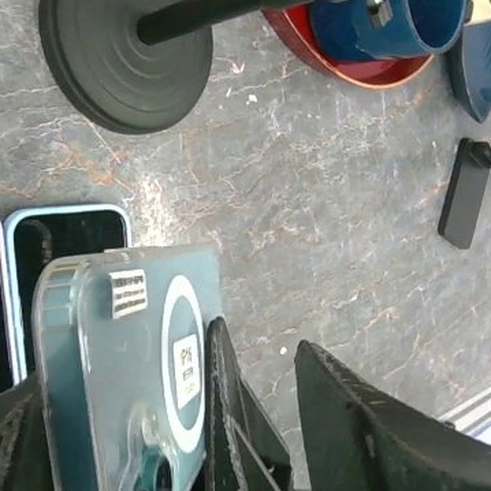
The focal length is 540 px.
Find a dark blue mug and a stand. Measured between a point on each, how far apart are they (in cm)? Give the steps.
Dark blue mug: pixel (430, 0), depth ~ 40.1 cm
Stand: pixel (126, 17), depth ~ 29.8 cm
Gap across the image ~ 22.5 cm
Depth gap = 40.1 - 29.8 = 10.3 cm
Distance = sqrt(gap across the image**2 + depth gap**2) = sqrt(22.5**2 + 10.3**2) = 24.7 cm
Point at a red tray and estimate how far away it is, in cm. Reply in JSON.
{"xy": [290, 23], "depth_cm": 36.9}
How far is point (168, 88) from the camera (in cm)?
32.5
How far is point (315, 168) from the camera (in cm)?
44.5
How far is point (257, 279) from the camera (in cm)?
42.0
